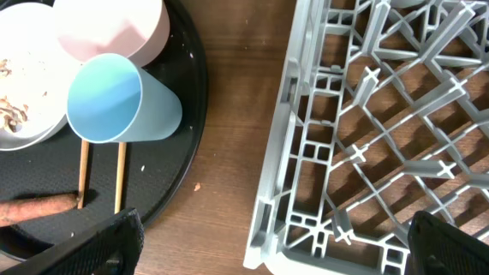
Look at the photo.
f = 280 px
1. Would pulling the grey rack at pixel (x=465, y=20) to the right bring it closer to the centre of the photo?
no
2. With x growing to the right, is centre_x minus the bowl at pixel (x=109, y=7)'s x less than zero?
no
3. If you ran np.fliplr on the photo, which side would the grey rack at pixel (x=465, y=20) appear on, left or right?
left
